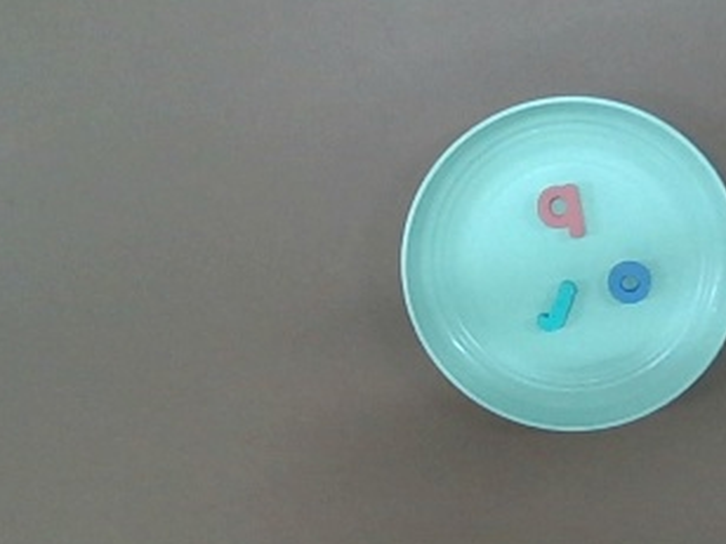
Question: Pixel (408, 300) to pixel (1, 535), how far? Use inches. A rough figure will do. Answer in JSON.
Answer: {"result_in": 13}

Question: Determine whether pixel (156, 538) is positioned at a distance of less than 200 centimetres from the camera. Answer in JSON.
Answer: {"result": true}

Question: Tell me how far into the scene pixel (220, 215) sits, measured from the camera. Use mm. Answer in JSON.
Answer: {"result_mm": 583}

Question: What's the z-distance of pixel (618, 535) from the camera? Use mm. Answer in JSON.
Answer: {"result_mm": 570}

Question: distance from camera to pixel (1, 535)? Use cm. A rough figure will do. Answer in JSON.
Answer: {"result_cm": 67}

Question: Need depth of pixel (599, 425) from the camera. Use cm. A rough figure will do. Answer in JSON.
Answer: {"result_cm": 53}

